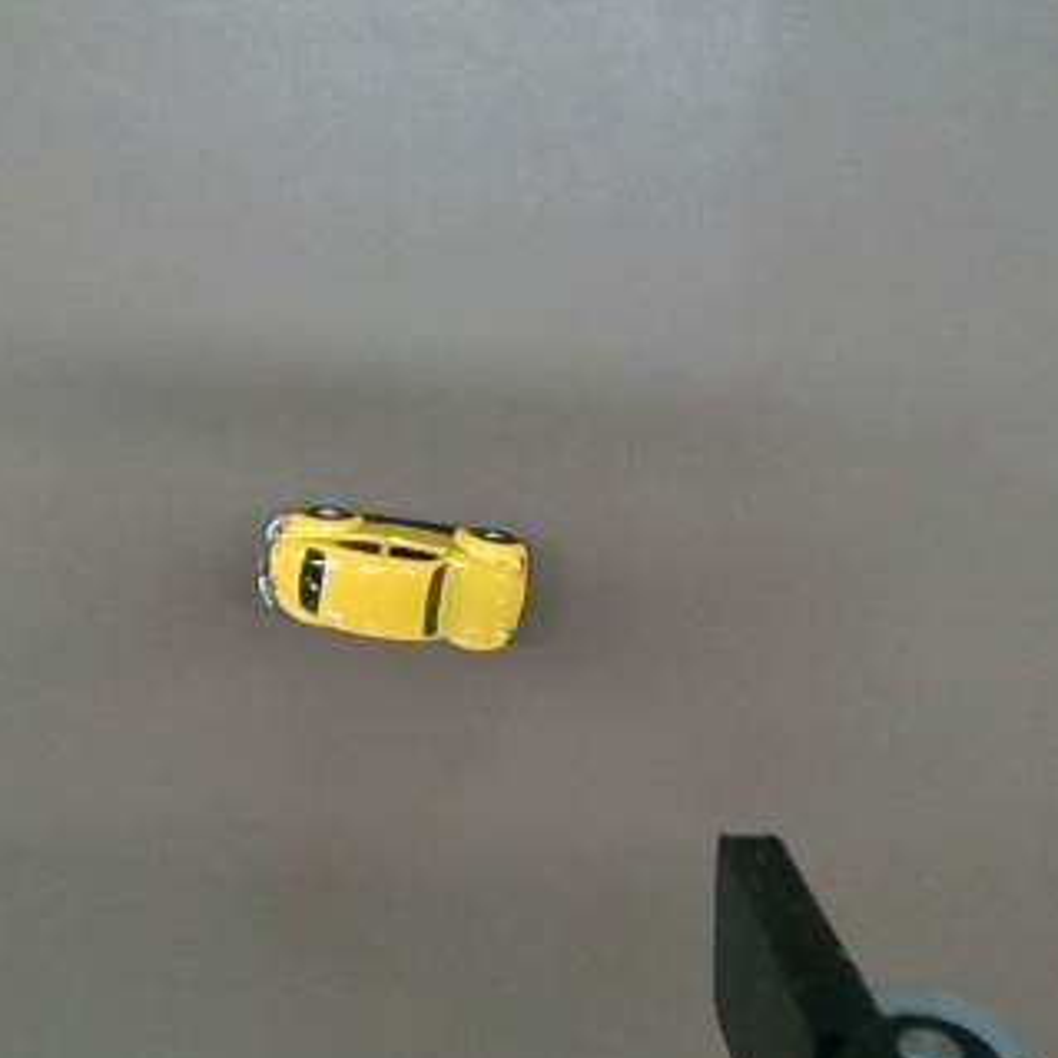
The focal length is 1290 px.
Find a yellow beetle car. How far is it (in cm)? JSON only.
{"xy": [399, 578], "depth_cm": 50.6}
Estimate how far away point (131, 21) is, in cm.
50.8
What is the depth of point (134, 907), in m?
0.572
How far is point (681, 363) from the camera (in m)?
0.525
